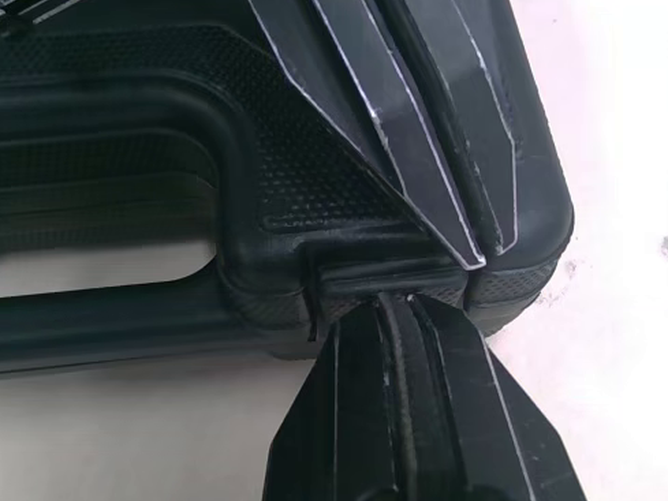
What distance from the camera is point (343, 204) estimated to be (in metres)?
0.089

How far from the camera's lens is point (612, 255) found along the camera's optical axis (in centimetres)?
12.7

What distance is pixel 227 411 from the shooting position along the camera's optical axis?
11.3cm

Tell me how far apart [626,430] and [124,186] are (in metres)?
0.121

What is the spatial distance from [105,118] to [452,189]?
0.068 m

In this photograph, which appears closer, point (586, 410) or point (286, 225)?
point (286, 225)

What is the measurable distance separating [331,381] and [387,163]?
32mm

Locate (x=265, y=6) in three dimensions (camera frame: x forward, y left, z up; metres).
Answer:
(0.076, 0.010, 0.034)

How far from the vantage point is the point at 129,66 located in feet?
0.340

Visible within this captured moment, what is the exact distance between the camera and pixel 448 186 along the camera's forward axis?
79mm

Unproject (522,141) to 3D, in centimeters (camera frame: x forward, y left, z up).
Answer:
(9.3, -3.3, 1.9)

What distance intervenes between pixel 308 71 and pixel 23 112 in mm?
62

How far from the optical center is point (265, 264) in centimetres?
8.8

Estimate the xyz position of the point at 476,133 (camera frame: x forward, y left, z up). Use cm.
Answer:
(7.8, -2.1, 1.7)

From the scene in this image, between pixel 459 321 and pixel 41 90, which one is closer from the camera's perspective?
pixel 459 321

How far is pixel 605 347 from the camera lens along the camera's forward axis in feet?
0.384

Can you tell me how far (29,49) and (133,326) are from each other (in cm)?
5.7

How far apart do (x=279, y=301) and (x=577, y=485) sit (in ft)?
0.178

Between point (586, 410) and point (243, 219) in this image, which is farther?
point (586, 410)

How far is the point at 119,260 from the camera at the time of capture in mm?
138

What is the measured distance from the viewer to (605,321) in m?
0.120
